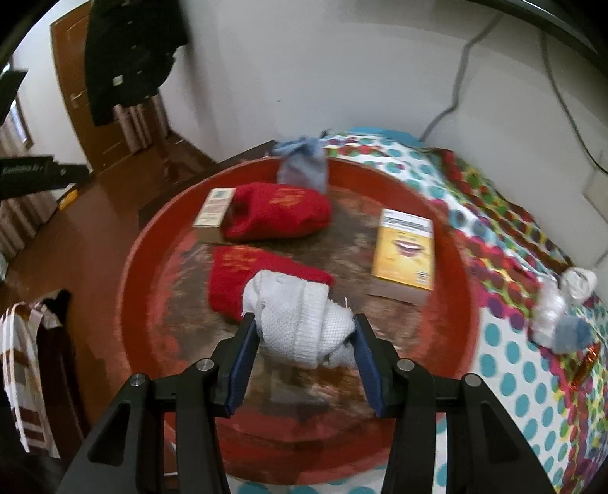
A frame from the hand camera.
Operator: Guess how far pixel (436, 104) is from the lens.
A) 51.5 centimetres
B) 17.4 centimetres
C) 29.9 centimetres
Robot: C)
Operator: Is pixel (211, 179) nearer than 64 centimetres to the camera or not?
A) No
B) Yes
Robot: B)
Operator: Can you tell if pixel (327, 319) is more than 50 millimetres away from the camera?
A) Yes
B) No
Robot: A)
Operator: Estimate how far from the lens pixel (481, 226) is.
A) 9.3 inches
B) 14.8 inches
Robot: A)
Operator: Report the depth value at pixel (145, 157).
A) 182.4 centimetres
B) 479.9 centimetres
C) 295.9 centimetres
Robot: A)
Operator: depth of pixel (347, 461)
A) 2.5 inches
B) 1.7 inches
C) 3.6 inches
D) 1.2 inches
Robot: C)
